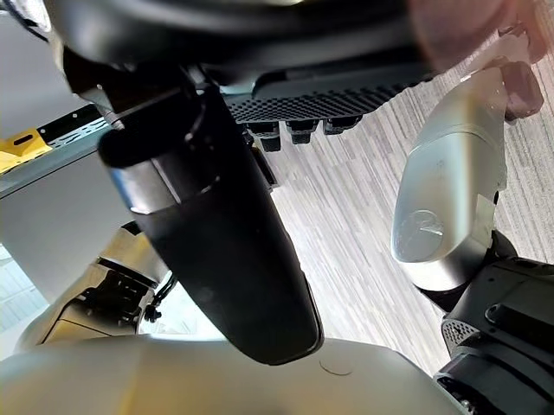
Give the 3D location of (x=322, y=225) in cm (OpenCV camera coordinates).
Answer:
(21.8, 4.2, 122.8)

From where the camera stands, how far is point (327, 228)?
121.2 centimetres

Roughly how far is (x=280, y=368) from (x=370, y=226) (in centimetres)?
92.6

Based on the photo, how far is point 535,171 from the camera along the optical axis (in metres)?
0.61

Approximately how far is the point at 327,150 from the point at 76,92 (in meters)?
0.98

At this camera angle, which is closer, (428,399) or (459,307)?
(428,399)

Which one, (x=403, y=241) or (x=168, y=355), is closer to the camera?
(x=168, y=355)

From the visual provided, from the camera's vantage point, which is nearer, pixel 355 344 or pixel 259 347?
pixel 259 347

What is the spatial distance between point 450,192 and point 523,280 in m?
0.09

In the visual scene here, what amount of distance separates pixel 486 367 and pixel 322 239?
3.659 feet

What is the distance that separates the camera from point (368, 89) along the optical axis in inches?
2.21

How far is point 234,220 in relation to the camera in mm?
52

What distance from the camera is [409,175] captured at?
11.66 inches

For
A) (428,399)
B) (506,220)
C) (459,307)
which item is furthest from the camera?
(506,220)

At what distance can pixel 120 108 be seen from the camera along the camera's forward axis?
4.7 cm

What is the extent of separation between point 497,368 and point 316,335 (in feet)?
0.60

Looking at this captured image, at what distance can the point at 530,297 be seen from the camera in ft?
0.62

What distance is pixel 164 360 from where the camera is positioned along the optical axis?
0.15 meters

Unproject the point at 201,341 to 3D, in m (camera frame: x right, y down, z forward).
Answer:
(-0.048, 0.081, 0.169)

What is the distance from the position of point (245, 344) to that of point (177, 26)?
71 millimetres

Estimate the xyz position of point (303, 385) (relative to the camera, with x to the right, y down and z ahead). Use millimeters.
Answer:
(15, 90, 140)

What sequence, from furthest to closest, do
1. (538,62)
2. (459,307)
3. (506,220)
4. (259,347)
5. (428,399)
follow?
(506,220)
(538,62)
(459,307)
(428,399)
(259,347)

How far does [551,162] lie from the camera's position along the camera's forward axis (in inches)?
22.66
